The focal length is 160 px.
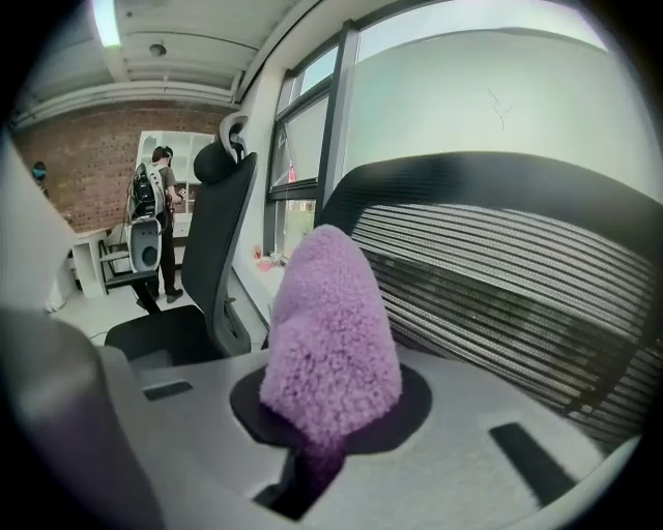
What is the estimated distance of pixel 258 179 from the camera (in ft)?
4.75

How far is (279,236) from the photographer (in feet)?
5.38

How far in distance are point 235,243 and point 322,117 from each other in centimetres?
130.4

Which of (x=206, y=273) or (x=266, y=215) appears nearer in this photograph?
(x=206, y=273)

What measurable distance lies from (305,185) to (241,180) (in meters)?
0.85

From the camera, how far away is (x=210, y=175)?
0.38 m

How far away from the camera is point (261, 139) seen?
4.304 ft

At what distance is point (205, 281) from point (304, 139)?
1455mm

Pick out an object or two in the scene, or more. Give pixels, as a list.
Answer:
- person (162, 222)
- ribbed mesh (496, 280)
- purple cloth (328, 331)

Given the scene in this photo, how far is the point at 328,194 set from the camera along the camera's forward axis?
0.88 metres

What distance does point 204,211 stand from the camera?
41.1cm

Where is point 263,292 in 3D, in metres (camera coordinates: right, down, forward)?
(-0.605, 0.290, 1.256)

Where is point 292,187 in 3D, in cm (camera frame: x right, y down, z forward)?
(-33.9, -58.4, 119.1)

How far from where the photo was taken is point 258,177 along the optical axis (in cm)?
144.1

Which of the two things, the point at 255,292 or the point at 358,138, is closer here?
the point at 358,138

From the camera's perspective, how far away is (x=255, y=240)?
5.354 ft

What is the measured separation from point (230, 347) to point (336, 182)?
943 mm

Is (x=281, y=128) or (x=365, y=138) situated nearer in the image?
(x=365, y=138)
